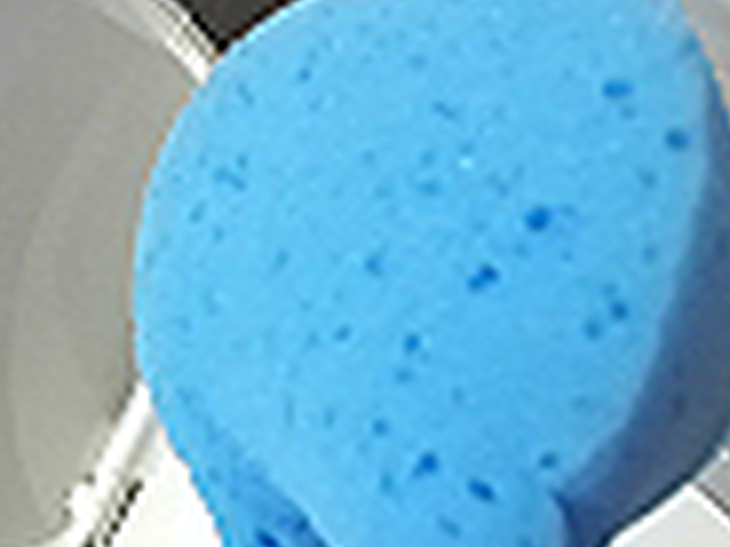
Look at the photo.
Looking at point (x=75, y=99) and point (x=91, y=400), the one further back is point (x=91, y=400).
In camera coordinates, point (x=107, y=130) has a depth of 32.8 centimetres.
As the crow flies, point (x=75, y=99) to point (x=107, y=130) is 2.2 centimetres.
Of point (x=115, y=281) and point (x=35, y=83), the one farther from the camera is point (x=115, y=281).
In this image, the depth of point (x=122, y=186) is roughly 34.5 centimetres.
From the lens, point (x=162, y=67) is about 32.6 centimetres away.
